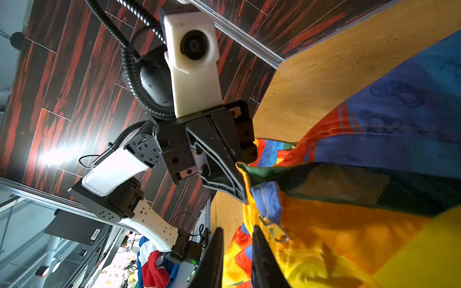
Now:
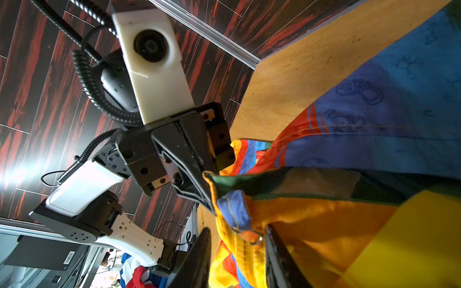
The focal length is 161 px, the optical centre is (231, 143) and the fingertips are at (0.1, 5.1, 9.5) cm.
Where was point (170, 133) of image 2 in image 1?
[203, 126]
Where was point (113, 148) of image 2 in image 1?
[142, 138]
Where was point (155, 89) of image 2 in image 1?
[192, 85]
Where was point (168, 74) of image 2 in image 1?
[205, 71]
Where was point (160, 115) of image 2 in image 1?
[192, 110]
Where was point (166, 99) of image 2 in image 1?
[199, 95]
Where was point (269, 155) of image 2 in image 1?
[298, 151]
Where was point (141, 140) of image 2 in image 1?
[175, 131]
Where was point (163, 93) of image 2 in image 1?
[197, 89]
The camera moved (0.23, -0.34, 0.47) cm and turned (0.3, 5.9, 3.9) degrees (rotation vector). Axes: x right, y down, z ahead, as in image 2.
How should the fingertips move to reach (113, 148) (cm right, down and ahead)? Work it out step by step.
In image 1: (142, 138)
Lens distortion: small
With the camera's turn undone = (142, 138) rotated by (-0.3, -5.9, -3.9) degrees = (119, 146)
Shift in x = 119 - 113 = 6 px, too small to triangulate
Depth by eye ~ 23.5 cm
Right of the camera = (x - centre x) * depth / focal length = (113 - 231) * 23.5 / 161 = -17.2 cm
Down from the camera = (y - centre y) * depth / focal length = (148 - 143) * 23.5 / 161 = 0.7 cm
Offset = (right, down, depth) - fingertips = (-17.2, 0.7, 23.5) - (0.1, 5.1, 9.5) = (-17.3, -4.4, 14.0) cm
Would closing now pinch that exact spot? no
